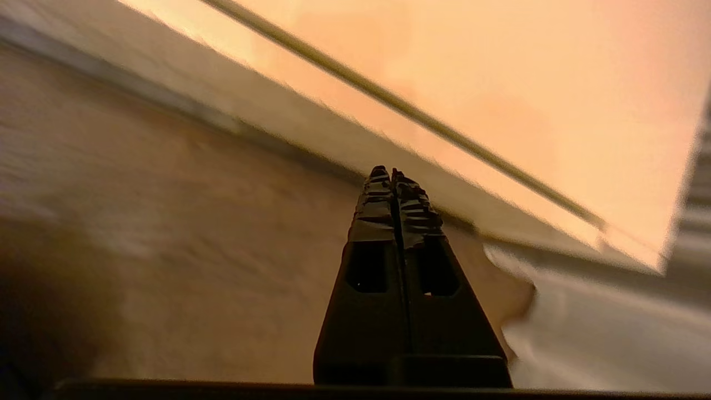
1. What's the as-the-crow-flies distance from the point at [645, 84] to the point at [291, 220]? Give it in metres.
Roughly 0.511m
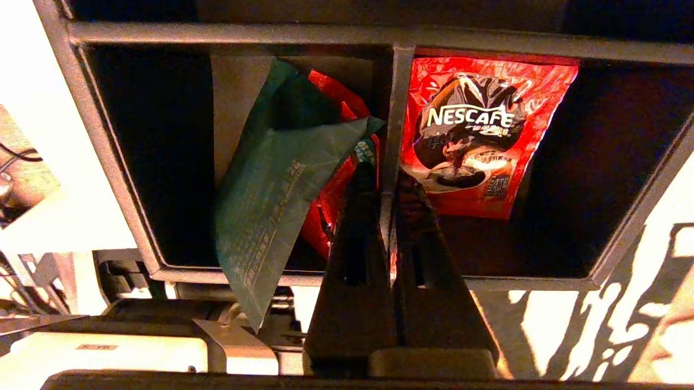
2. What's the as-the-crow-flies distance from the point at [667, 241] to the point at [135, 290]? Give it in metres.
Roughly 1.052m
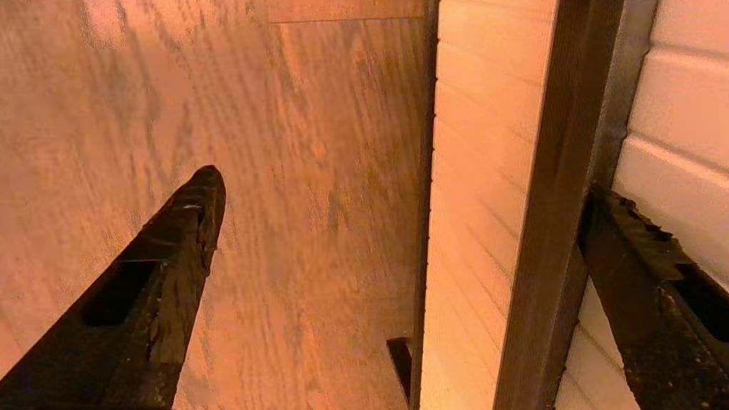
3. What's the as-the-crow-flies distance from the point at [719, 69] to the point at [628, 41]? Give it in metres.
Roughly 0.022m
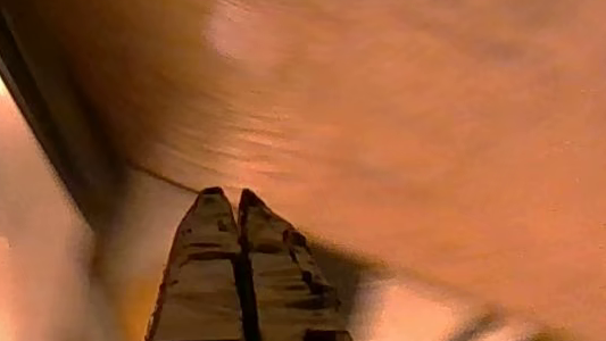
4. What's the as-the-crow-flies distance from the point at [411, 164] to the point at [390, 33]? Give it in metres.
Roughly 0.115m
